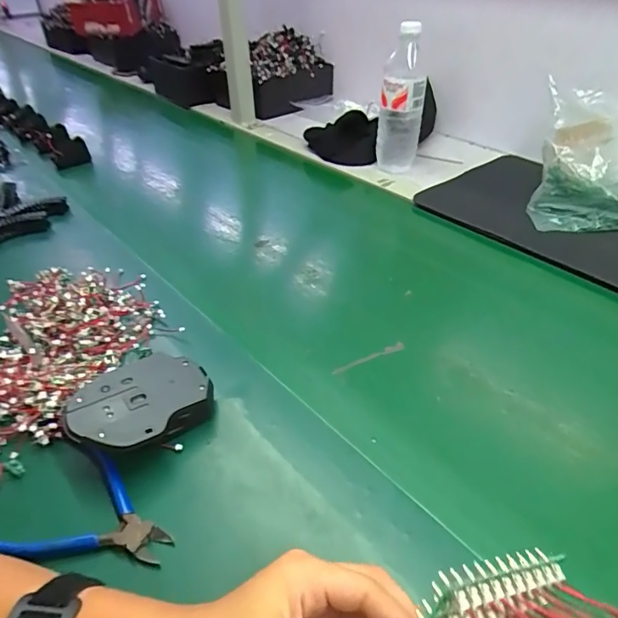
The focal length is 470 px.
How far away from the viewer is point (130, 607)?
0.851 ft

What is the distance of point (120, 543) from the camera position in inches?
13.05

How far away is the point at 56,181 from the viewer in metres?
0.931

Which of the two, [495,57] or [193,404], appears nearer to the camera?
[193,404]

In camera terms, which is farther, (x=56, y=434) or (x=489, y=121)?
(x=489, y=121)

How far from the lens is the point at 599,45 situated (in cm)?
89.1

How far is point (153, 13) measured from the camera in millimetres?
1443

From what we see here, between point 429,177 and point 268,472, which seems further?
point 429,177

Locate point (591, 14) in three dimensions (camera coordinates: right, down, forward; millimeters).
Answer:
(518, -540, 870)

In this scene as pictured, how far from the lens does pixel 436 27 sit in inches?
40.19

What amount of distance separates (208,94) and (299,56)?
0.820ft

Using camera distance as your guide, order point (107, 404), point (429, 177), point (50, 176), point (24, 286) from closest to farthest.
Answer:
1. point (107, 404)
2. point (24, 286)
3. point (429, 177)
4. point (50, 176)

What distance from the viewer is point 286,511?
0.358 metres

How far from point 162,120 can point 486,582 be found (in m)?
1.098

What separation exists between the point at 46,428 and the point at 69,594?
0.182 metres

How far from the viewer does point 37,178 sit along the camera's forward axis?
93.2 centimetres

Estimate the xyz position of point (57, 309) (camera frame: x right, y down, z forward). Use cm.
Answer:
(-27.4, 0.0, 51.5)

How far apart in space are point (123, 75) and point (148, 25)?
27.2 cm

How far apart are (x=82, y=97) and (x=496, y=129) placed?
1.103m

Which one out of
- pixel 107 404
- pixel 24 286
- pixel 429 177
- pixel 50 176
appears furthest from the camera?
pixel 50 176

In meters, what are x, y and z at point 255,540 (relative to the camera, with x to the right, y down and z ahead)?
(-0.039, 0.169, 0.347)

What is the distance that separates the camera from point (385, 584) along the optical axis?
260 millimetres

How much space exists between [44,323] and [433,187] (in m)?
0.610
